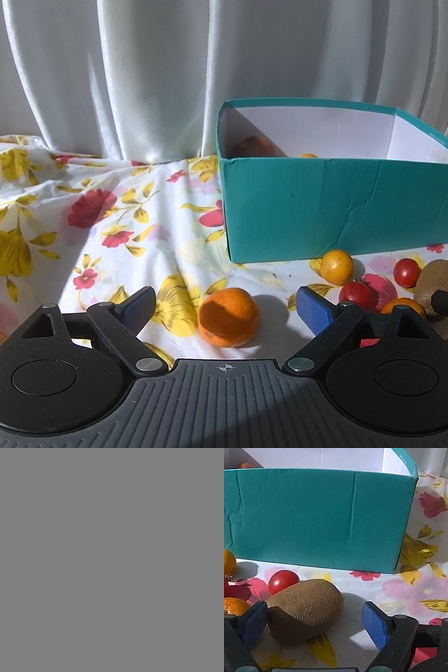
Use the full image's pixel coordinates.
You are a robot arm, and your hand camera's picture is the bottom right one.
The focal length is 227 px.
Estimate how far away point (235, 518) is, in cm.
21.9
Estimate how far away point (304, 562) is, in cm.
24.5
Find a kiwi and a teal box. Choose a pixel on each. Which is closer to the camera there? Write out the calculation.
Kiwi: pixel (307, 611), depth: about 16.4 cm
Teal box: pixel (286, 516), depth: about 21.0 cm
Compare the depths: 16.4 < 21.0
Answer: kiwi
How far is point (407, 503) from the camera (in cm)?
18.3
